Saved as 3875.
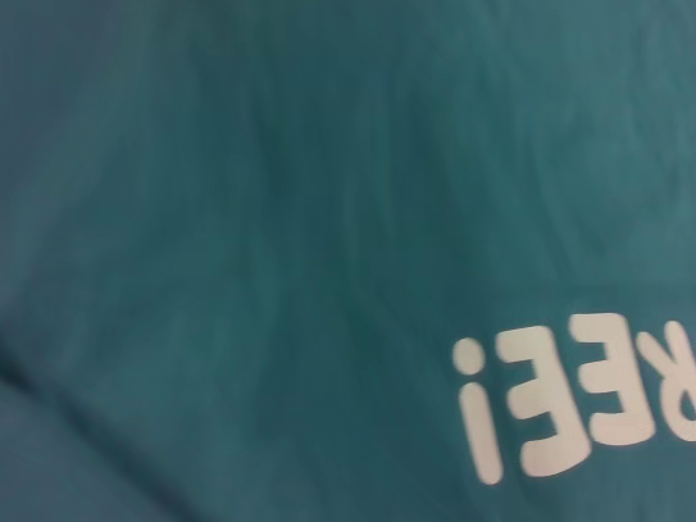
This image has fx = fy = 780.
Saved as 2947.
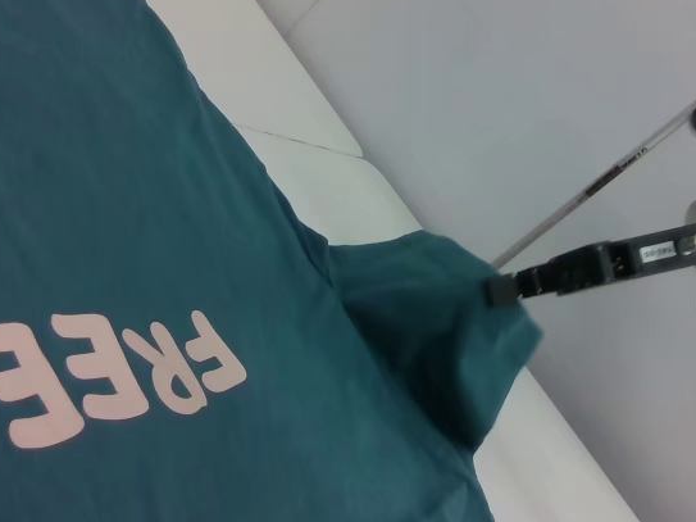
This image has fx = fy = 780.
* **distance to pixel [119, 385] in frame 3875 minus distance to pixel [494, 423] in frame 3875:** -6 cm.
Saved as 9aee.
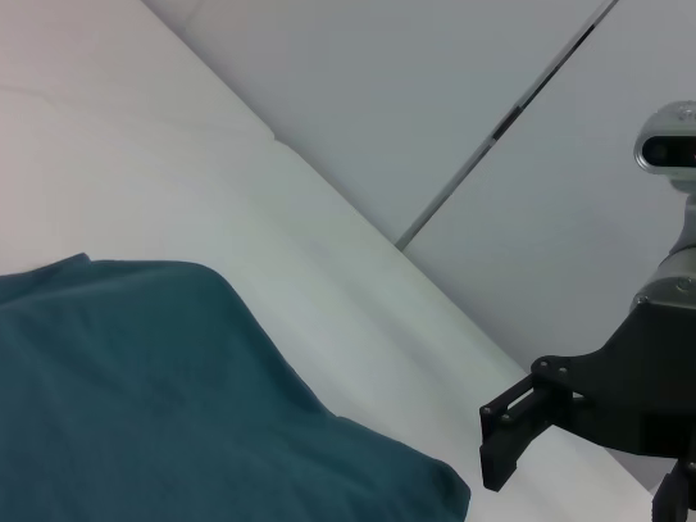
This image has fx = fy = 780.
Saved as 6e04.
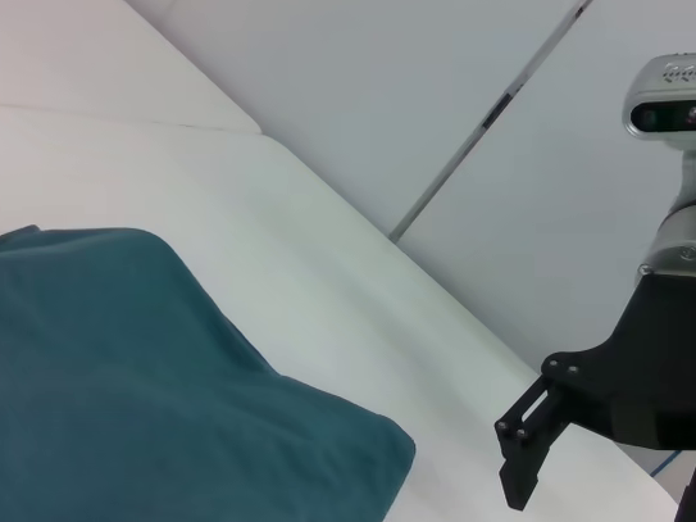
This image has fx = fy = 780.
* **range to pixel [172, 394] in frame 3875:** 22 cm.
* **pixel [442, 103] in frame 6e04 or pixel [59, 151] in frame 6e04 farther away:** Pixel [442, 103] in frame 6e04.
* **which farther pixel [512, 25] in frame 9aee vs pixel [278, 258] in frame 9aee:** Pixel [512, 25] in frame 9aee.
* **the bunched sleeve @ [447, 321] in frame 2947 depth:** 54 cm.
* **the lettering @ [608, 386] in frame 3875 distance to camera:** 31 cm.
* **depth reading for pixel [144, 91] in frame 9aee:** 71 cm.
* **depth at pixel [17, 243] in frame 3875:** 22 cm.
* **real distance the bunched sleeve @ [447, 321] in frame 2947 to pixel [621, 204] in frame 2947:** 33 cm.
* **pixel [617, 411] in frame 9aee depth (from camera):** 33 cm.
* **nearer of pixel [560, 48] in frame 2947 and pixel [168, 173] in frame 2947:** Pixel [168, 173] in frame 2947.
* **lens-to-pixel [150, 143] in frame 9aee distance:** 62 cm.
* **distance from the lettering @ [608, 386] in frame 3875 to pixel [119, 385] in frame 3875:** 19 cm.
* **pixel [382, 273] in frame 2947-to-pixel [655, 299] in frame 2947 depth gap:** 18 cm.
